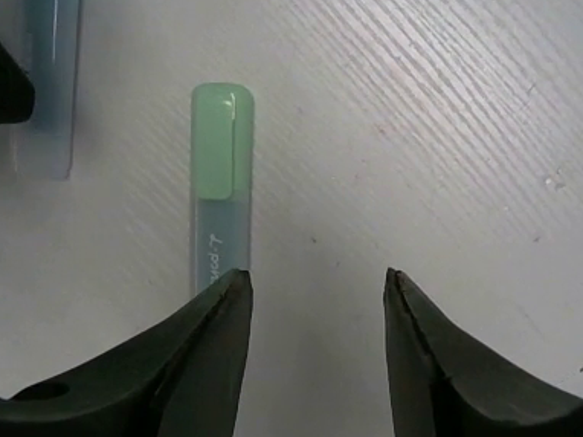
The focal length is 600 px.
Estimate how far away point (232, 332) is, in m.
0.124
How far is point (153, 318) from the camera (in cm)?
25.5
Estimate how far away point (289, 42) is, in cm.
23.9
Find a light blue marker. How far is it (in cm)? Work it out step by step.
Pixel: (49, 17)
Edge pixels: (23, 22), (78, 23)
Size in the image = √((78 - 23)² + (23 - 22)²) = 55 px
Real size ≈ 2.0 cm
Depth = focal length · real size / size in the image = 600 · 2.0 / 55 = 21.8 cm
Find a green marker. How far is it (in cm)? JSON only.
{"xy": [222, 187], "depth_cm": 23.2}
